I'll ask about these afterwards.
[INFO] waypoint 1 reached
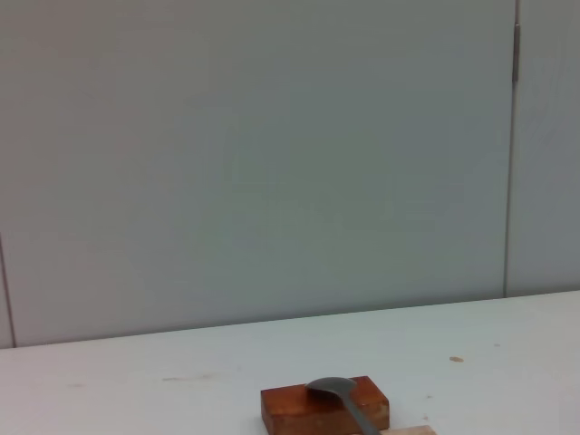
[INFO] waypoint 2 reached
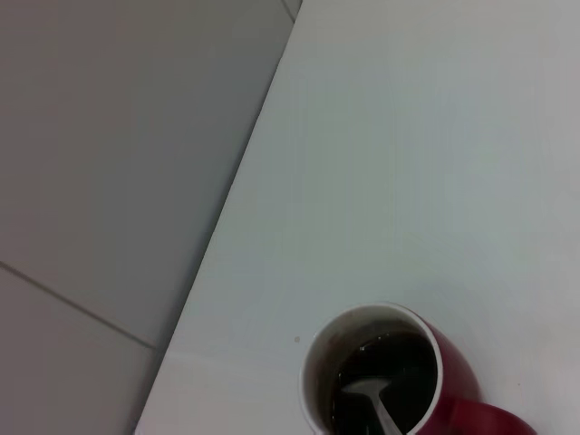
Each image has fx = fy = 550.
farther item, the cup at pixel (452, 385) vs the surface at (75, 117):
The surface at (75, 117)
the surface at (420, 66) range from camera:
515mm
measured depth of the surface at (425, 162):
453mm
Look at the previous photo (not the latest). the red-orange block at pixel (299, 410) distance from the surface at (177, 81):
241mm
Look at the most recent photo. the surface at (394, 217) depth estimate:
440mm
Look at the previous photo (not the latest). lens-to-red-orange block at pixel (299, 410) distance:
271mm
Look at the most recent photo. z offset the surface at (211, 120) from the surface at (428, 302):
141mm
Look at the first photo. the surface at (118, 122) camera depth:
391mm
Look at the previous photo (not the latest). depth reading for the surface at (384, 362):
362mm
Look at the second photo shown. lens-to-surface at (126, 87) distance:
435mm
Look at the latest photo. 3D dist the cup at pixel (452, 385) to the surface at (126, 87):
319mm
